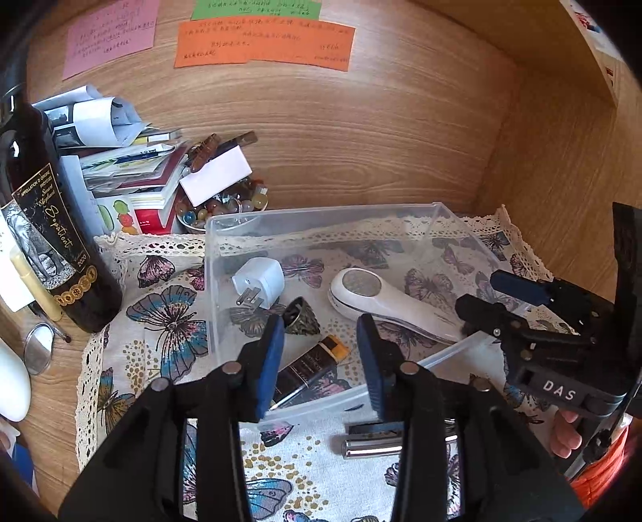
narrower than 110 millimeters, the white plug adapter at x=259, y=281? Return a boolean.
True
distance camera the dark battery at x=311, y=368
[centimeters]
Approx. 17 centimeters.
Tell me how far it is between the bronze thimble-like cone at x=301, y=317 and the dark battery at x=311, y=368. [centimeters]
Approx. 4 centimeters.
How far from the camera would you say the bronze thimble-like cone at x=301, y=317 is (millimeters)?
Approx. 189 millimeters.
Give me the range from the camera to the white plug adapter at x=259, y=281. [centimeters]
Approx. 20 centimeters.
